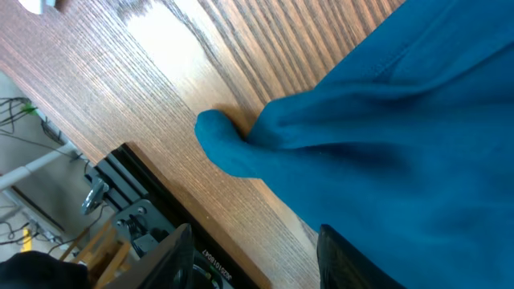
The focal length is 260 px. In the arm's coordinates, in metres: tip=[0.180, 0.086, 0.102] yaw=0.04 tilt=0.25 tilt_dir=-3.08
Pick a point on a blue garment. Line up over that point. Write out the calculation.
Blue garment: at (379, 151)
Going straight down, the gripper lands at: (292, 131)
Gap right in the picture ≈ 0.062 m
Gap up in the picture ≈ -0.011 m
Picture right, in the arm's axes = (cos(yaw), sin(yaw)) = (cos(0.04), sin(0.04)) = (0.999, 0.040)
Picture up, in the arm's axes = (-sin(yaw), cos(yaw)) = (-0.040, 0.999)
Move = gap right · picture right + gap up · picture up = 0.062 · (0.999, 0.040) + (-0.011) · (-0.040, 0.999) = (0.062, -0.009) m
Target = tip + move = (0.180, 0.086) + (0.062, -0.009) = (0.242, 0.077) m
Length of the move = √(0.062² + (-0.009)²) = 0.063 m
Lined up before moving (within 0.02 m)? 0.063 ≥ 0.02, so no
